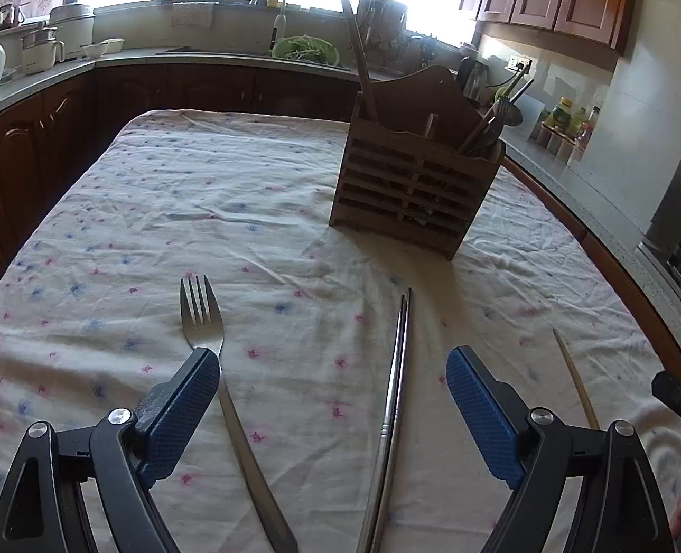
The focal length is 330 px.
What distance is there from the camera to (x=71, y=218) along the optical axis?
0.245 m

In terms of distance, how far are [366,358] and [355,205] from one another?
16.4cm

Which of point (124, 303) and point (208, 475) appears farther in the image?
point (124, 303)

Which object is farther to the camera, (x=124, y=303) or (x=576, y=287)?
(x=576, y=287)

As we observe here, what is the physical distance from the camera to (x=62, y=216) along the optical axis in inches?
9.54

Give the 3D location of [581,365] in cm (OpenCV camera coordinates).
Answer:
(25.1, 9.5, 26.3)

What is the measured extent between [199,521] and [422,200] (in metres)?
0.312

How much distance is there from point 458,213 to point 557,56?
1.497m

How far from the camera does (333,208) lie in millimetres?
328

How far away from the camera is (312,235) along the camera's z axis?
0.311m

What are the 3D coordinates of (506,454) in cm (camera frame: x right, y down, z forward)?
(4.2, 4.6, 6.6)

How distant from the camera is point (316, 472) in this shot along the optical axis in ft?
0.512

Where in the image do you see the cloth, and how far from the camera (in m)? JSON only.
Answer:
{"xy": [135, 211], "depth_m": 0.279}

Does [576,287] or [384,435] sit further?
[576,287]

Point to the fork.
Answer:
(223,391)

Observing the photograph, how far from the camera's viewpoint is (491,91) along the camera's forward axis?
4.470 ft

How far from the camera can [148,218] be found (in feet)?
0.900

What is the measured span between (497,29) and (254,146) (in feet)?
5.867

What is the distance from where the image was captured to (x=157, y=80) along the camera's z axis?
3.121 feet
